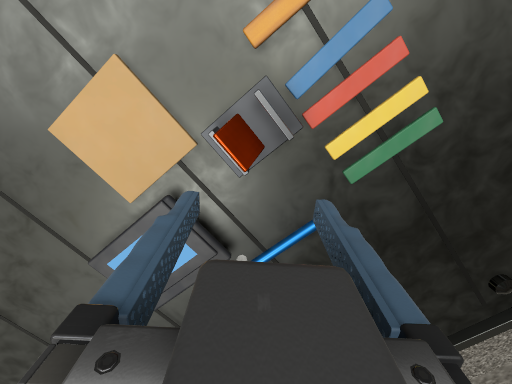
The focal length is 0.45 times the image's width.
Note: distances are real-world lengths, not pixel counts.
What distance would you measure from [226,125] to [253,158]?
64mm

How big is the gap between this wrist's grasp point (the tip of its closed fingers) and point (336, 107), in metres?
0.30

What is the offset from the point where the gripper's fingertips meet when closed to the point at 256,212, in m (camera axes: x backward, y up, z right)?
(-0.307, -0.031, 0.000)

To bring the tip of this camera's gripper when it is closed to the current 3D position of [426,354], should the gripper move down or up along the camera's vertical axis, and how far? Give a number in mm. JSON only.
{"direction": "down", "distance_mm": 28}

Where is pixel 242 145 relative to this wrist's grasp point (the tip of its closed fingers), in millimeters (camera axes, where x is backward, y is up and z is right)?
(-197, 81, -22)

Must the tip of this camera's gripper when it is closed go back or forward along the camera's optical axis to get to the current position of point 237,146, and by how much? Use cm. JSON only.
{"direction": "forward", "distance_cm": 18.9}

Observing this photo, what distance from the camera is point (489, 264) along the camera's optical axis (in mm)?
526

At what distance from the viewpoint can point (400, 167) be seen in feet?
1.43

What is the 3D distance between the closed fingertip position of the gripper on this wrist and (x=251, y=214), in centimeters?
31.1

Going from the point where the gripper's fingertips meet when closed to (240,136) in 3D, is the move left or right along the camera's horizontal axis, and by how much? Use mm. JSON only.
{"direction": "left", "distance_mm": 25}

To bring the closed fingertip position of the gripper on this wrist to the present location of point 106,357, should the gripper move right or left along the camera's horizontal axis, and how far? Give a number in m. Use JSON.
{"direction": "left", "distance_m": 0.032}

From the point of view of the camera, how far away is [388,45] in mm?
359

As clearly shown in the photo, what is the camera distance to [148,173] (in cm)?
43.3

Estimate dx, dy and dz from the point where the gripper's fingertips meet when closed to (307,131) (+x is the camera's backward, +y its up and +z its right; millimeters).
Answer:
(-247, 116, 89)

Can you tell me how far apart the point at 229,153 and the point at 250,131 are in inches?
2.60

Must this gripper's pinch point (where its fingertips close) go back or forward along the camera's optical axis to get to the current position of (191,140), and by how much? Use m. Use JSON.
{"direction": "forward", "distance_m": 0.242}

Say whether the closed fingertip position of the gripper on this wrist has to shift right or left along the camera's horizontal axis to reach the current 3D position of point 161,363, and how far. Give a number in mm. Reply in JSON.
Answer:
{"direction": "left", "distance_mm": 21}

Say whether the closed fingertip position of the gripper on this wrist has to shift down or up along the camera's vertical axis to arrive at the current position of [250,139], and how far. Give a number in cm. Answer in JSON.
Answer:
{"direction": "up", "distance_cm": 9.4}

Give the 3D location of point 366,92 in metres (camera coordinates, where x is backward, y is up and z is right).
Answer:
(-0.391, 0.164, 0.182)

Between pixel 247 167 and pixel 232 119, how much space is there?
3.12 inches
